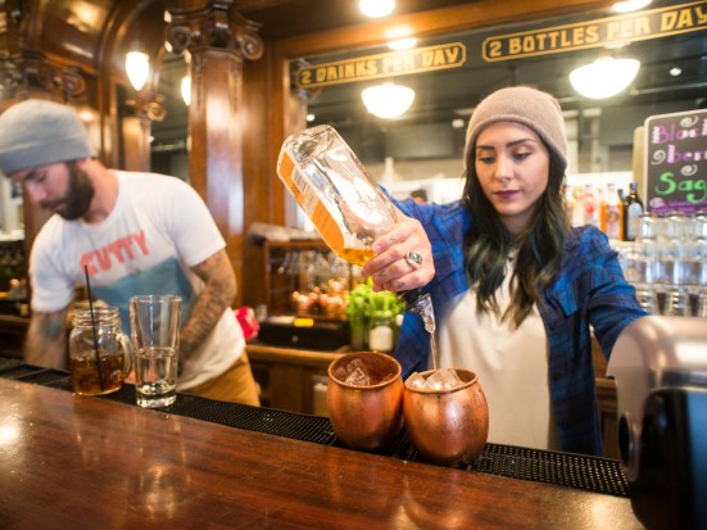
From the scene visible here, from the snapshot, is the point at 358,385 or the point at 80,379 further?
the point at 80,379

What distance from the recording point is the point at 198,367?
1930mm

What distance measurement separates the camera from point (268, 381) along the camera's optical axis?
3.19 meters

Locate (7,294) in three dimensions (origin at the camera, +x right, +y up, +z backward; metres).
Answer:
(-3.27, -0.28, -4.64)

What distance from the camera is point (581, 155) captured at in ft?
25.5

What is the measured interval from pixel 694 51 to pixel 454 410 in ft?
21.3

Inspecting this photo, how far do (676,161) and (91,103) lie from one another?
14.4 ft

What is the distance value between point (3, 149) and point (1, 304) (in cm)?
350

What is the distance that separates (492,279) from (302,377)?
1.91 meters

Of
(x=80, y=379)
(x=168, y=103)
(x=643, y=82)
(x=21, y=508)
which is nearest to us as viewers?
(x=21, y=508)

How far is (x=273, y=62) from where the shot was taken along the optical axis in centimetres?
374

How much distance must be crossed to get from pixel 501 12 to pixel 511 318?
240 centimetres

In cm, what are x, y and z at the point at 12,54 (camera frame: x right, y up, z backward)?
(-276, 170, -397)

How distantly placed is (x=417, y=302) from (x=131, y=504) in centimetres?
55

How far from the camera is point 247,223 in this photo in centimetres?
375

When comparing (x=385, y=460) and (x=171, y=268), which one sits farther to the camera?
(x=171, y=268)

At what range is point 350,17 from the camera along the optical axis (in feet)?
11.1

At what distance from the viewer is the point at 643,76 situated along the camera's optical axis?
19.9 ft

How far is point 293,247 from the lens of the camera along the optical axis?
349cm

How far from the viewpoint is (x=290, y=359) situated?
3.06 metres

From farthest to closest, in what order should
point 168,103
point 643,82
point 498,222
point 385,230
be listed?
point 168,103 > point 643,82 > point 498,222 > point 385,230

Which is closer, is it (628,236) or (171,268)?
(171,268)

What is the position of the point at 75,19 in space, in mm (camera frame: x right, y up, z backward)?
(-2231, 1963, -3960)
